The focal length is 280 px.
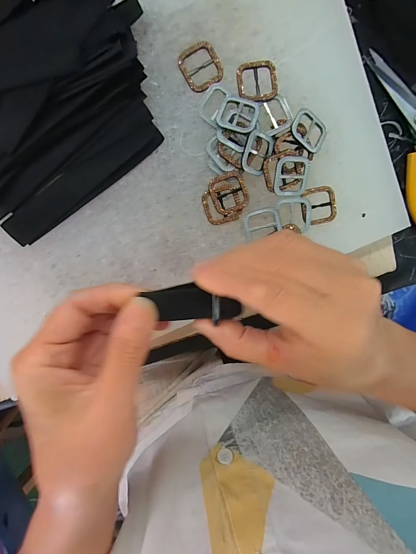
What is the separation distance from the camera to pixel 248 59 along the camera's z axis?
0.663 ft

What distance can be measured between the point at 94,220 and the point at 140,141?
68mm

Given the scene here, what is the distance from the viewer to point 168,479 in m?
0.21

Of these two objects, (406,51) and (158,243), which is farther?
(406,51)

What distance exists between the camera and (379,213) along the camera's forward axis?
0.22 metres

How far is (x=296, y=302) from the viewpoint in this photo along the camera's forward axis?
12.4cm

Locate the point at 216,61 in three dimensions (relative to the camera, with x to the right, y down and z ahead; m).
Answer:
(0.006, -0.156, 0.200)

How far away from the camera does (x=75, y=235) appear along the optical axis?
21.0 cm

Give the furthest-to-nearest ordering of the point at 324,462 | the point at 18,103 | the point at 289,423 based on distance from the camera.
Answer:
the point at 289,423
the point at 324,462
the point at 18,103

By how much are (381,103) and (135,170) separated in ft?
0.78

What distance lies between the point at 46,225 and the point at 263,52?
20.4 cm

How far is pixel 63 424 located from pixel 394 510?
7.79 inches

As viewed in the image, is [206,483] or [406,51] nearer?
[206,483]

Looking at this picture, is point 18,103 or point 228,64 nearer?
point 18,103

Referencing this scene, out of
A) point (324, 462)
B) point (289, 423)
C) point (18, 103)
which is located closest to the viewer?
point (18, 103)

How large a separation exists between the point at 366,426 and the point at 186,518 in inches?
5.83

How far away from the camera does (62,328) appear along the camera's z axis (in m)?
0.14

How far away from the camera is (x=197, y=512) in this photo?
195 mm

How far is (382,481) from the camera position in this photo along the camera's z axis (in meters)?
0.18

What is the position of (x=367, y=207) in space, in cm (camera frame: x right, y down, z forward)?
(12.9, -5.6, 22.3)

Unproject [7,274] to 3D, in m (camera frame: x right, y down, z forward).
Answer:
(-0.151, -0.002, 0.208)

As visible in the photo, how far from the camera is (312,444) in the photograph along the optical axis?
0.695 ft
